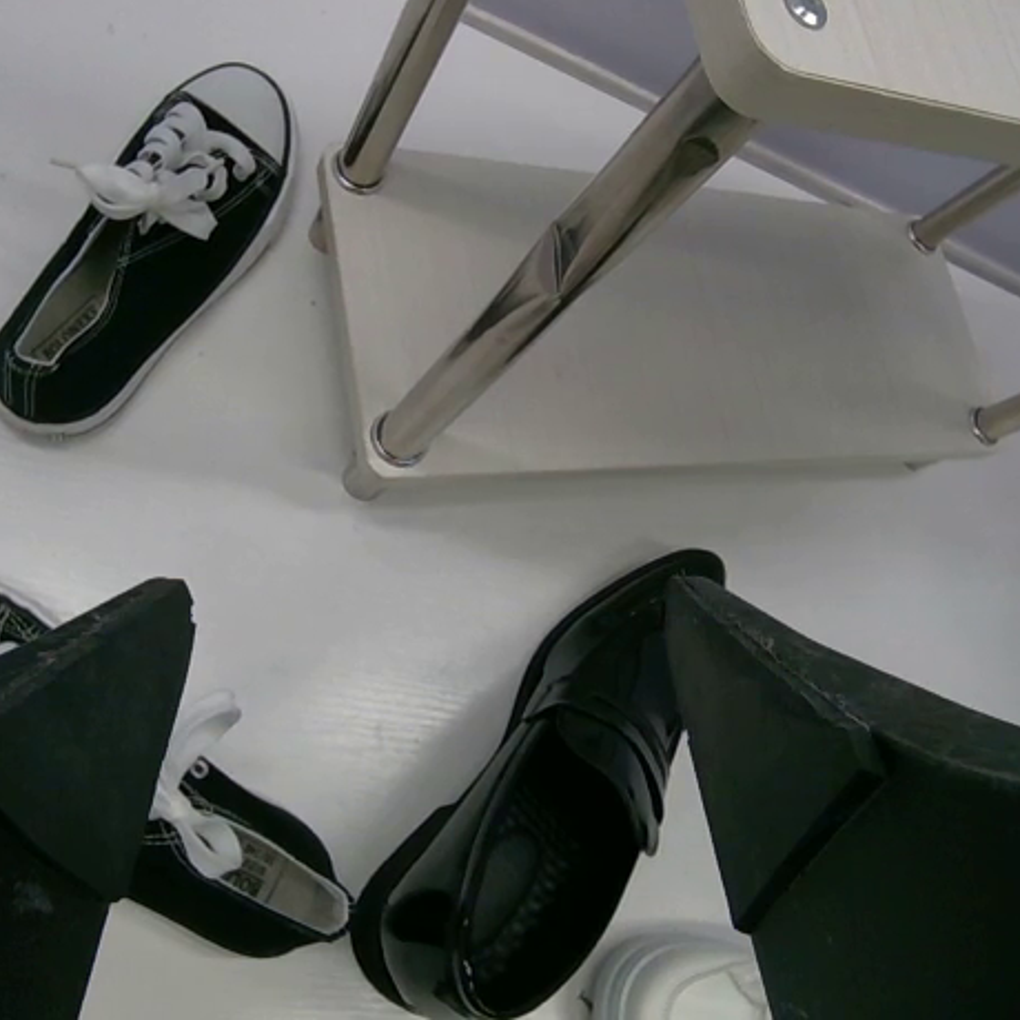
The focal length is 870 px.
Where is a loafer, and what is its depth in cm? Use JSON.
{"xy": [495, 899], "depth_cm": 37.8}
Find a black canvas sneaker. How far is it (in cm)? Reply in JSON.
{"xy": [185, 211], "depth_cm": 43.1}
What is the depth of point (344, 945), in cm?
42.1
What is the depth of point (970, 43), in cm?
22.1
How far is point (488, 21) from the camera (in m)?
0.640
